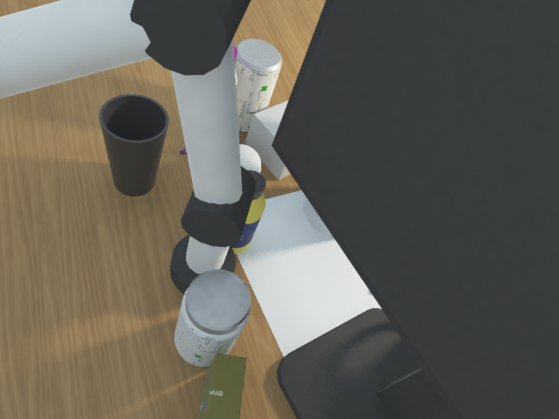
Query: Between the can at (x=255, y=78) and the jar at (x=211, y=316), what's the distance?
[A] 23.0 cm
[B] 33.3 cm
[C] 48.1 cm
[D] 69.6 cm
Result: B
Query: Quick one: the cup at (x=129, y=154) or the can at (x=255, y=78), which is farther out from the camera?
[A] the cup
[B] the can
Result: B
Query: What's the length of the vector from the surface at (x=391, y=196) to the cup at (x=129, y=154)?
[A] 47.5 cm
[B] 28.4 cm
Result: B
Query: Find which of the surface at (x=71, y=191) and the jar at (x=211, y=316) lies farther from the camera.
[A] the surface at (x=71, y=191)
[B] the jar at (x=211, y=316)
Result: A
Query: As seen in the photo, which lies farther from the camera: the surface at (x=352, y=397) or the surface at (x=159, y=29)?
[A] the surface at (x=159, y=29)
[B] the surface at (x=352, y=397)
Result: B
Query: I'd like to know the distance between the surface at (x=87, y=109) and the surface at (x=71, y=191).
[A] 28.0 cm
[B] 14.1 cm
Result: B
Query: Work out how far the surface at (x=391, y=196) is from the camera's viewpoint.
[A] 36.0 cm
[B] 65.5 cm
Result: A
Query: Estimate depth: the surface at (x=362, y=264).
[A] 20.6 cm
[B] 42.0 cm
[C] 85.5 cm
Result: B
